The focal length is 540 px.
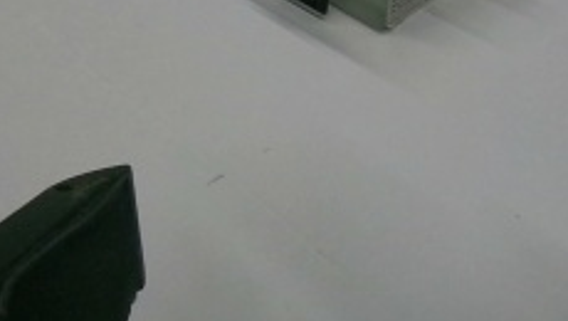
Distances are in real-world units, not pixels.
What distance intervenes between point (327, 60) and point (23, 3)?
0.439 ft

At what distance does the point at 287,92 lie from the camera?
0.198 meters

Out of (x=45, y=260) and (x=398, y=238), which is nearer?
(x=45, y=260)

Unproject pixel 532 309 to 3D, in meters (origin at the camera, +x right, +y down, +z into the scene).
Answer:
(0.067, 0.040, 0.138)

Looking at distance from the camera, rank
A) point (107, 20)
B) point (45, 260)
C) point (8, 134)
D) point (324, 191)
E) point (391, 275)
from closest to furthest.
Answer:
1. point (45, 260)
2. point (391, 275)
3. point (324, 191)
4. point (8, 134)
5. point (107, 20)

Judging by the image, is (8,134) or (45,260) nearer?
(45,260)

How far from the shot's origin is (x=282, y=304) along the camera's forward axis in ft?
0.475

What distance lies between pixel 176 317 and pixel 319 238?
44 millimetres

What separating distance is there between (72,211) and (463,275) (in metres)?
0.108

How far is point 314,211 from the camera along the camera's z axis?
0.536 ft

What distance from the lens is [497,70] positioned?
0.199 metres

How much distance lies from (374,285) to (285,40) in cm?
11.2

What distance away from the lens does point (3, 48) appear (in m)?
0.222

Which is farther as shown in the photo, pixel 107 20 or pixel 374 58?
pixel 107 20

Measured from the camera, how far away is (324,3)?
8.59 inches

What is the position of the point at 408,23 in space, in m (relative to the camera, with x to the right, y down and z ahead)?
(0.053, -0.058, 0.221)

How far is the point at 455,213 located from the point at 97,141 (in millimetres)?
119

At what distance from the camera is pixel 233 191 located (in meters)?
0.170

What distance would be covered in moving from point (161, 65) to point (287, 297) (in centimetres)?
10.9

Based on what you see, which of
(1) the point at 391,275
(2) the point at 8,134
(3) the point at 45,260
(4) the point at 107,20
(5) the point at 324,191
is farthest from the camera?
(4) the point at 107,20

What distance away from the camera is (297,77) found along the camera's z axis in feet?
0.665

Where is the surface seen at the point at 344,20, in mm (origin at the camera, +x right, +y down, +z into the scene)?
(26, -59, 223)

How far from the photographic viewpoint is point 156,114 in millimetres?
194
